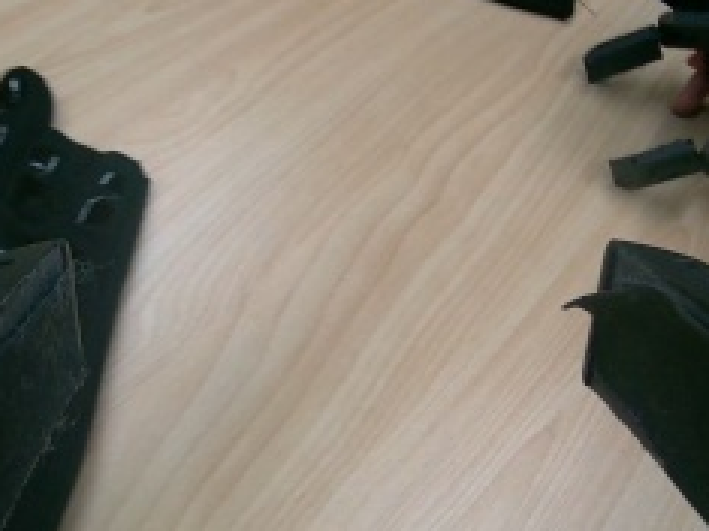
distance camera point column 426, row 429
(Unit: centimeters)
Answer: The camera is 27.7 centimeters from point column 426, row 429.
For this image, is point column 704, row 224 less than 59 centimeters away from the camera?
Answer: yes
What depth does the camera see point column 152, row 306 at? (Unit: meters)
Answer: 0.271 meters.
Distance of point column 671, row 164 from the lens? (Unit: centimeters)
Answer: Roughly 35.5 centimeters from the viewpoint.
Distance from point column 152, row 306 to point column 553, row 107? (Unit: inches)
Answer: That's roughly 10.6 inches.
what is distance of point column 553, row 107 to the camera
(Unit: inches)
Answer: It's roughly 16.0 inches from the lens.
